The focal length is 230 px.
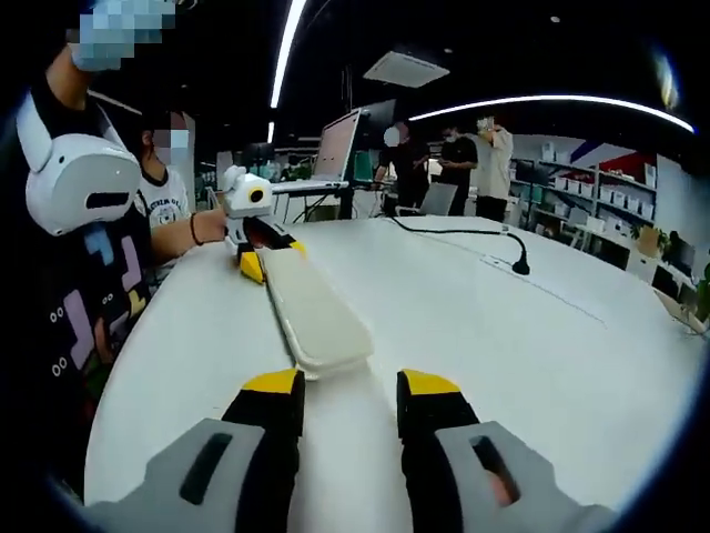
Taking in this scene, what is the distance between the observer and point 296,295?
0.22 metres

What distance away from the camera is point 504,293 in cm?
28.3

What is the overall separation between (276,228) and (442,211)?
216.5 centimetres

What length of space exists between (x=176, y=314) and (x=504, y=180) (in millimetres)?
2199

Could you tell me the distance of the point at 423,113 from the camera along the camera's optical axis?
410.7 cm

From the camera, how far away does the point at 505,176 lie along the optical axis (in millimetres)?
1585

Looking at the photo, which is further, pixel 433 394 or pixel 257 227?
pixel 257 227

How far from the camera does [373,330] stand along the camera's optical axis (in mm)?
218

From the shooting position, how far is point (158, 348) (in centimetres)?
16.1

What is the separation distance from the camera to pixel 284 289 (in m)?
0.24

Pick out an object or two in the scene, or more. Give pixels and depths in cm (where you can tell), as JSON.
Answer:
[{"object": "laptop", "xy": [338, 143], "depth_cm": 71.5}, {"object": "table", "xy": [578, 343]}, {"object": "case", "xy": [312, 318], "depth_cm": 19.1}, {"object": "white headset", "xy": [83, 184]}]

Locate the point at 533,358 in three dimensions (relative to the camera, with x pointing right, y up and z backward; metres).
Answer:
(0.172, -0.087, -0.159)

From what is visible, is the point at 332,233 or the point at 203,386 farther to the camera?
the point at 332,233

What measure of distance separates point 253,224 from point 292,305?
0.766ft

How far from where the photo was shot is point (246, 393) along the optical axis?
80 millimetres

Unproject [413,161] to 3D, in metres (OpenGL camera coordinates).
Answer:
(0.679, 1.149, -2.327)

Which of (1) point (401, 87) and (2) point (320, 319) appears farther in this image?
(1) point (401, 87)

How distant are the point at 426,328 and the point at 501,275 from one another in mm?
224
